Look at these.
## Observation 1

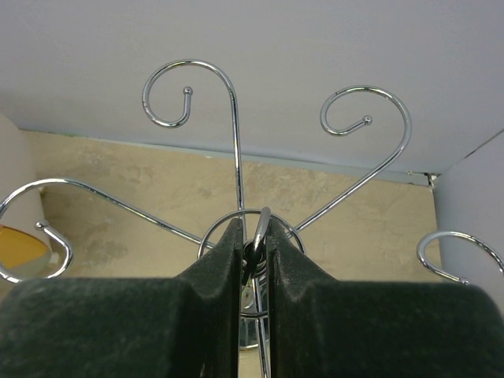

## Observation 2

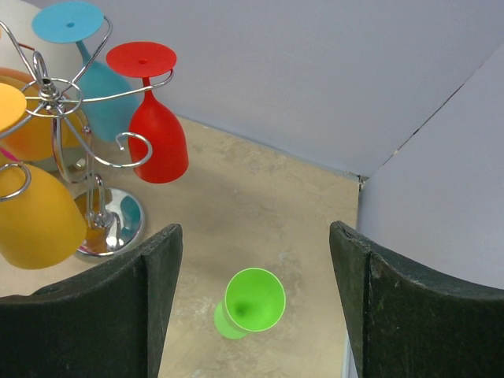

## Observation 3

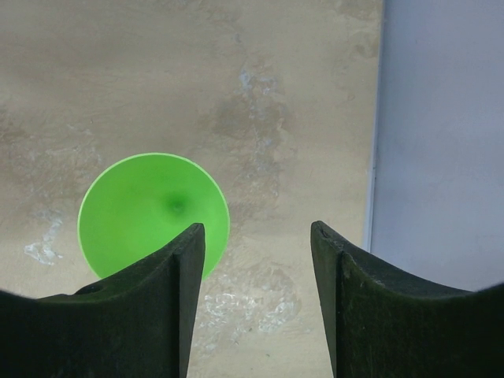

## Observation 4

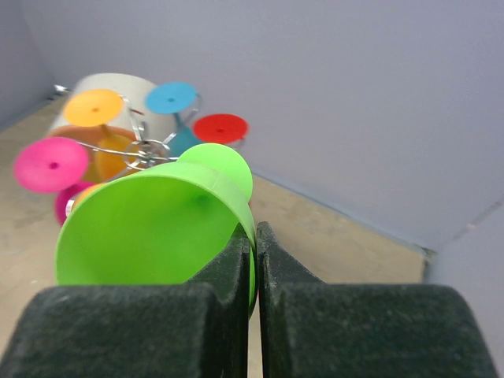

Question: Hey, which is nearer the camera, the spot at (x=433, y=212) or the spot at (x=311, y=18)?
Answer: The spot at (x=311, y=18).

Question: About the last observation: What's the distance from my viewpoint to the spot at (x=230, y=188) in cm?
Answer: Roughly 14.0 cm.

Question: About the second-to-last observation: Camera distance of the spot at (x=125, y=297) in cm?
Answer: Roughly 6.5 cm.

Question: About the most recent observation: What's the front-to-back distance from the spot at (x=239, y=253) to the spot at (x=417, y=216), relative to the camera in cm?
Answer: Roughly 60.8 cm.

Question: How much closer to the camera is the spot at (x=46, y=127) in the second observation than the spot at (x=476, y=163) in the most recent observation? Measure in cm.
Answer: 15.7 cm.

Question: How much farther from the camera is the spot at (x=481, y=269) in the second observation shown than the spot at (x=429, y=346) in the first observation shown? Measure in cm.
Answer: 35.8 cm.

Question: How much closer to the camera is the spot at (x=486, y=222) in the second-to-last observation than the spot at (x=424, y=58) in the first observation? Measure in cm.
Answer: 10.6 cm.

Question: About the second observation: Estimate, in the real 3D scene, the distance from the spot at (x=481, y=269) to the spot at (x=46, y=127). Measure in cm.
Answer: Roughly 59.6 cm.

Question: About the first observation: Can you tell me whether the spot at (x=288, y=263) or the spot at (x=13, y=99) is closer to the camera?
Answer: The spot at (x=288, y=263).

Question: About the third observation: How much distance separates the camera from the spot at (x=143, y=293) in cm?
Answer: Roughly 7.3 cm.

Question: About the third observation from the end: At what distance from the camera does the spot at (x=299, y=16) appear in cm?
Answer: Roughly 52.0 cm.

